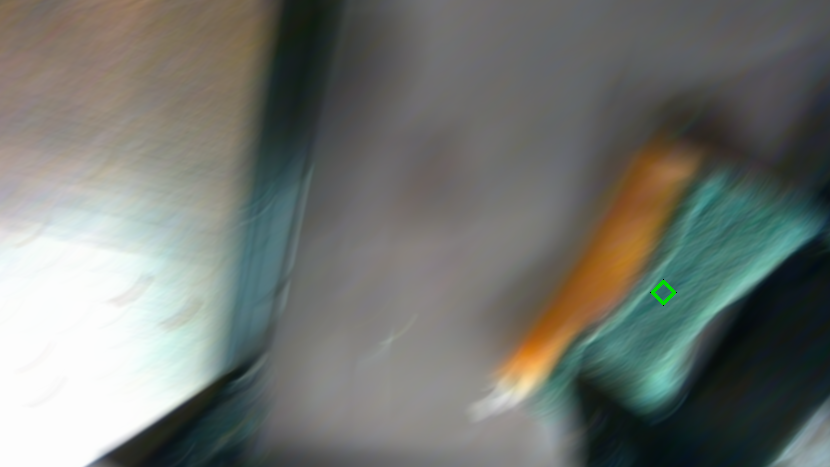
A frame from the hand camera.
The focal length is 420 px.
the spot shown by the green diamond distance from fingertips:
8.4 centimetres
